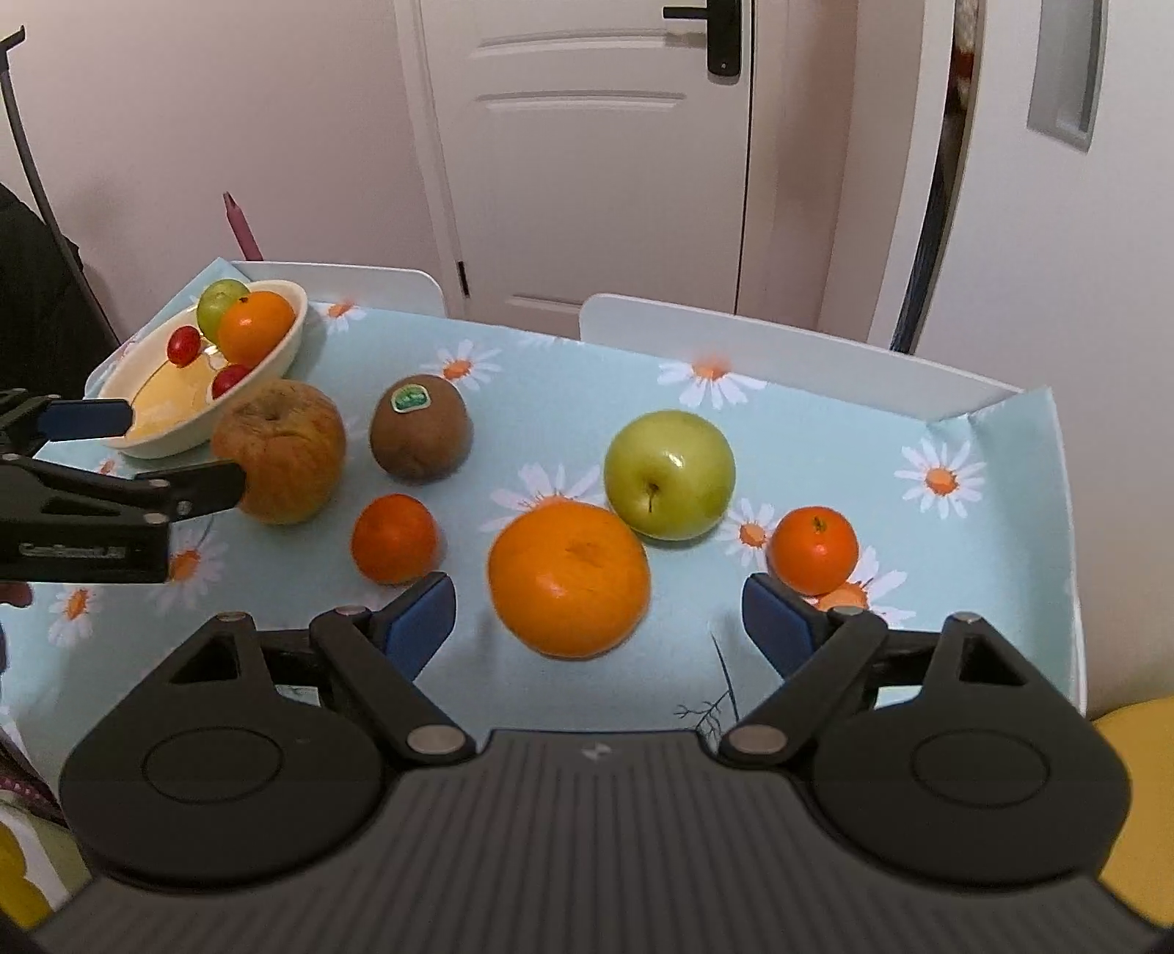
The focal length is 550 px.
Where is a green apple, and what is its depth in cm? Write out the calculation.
Position in the image: (670, 465)
Edge pixels: (604, 475), (735, 475)
Size in the image = 735 − 604 = 131 px
Physical size ≈ 5.3 cm
Depth = focal length × physical size ÷ size in the image = 550 × 5.3 ÷ 131 = 22.3 cm
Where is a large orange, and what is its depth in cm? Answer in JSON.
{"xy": [569, 568], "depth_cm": 18.0}
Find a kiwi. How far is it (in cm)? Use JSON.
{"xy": [422, 428], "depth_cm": 25.0}
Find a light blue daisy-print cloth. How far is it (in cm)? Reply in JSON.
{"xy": [955, 508], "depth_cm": 23.5}
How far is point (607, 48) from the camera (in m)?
0.91
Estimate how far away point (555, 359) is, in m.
0.33
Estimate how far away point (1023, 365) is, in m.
0.29
